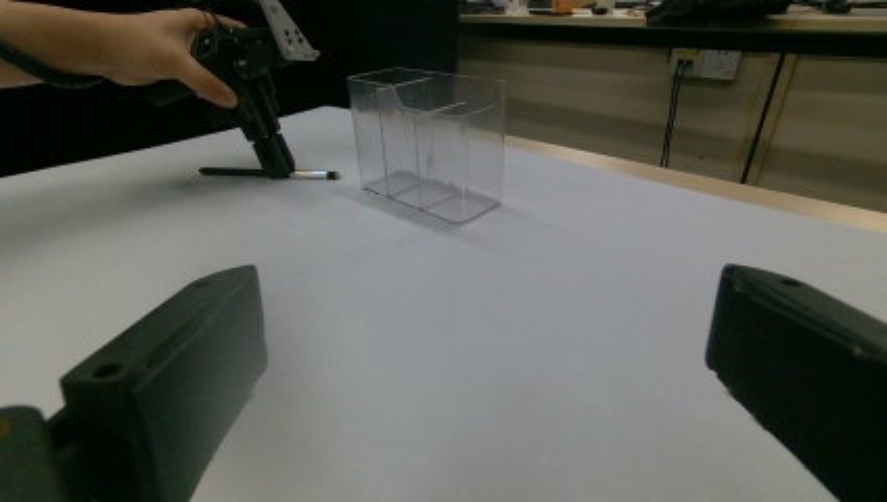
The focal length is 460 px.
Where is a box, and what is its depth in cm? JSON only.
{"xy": [429, 143], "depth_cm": 34.0}
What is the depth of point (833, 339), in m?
0.061
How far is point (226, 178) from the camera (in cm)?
46.8
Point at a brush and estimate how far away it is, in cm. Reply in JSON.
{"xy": [235, 170], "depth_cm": 47.3}
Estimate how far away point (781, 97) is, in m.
1.231
